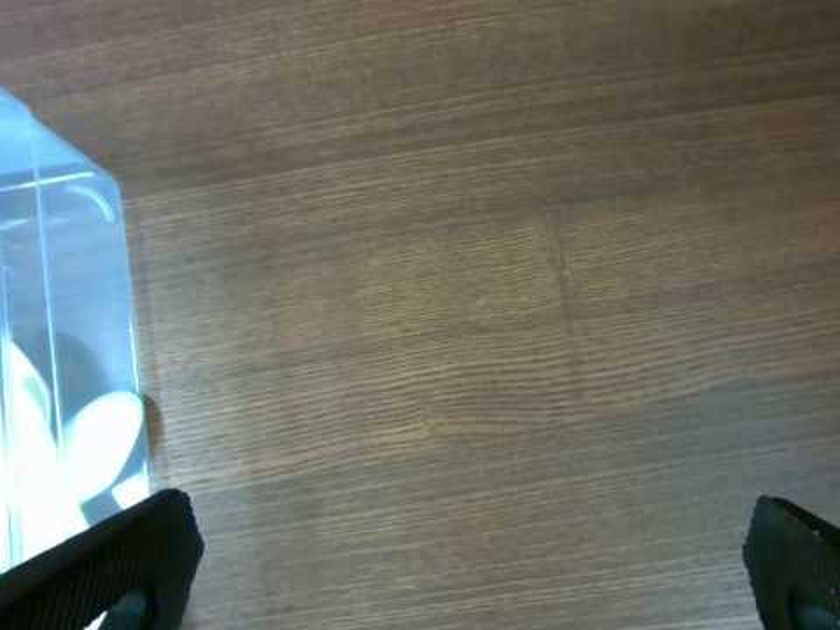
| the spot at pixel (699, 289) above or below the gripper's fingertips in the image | above |
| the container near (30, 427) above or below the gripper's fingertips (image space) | above |
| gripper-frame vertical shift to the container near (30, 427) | down 7 cm |
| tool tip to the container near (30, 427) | 24 cm |
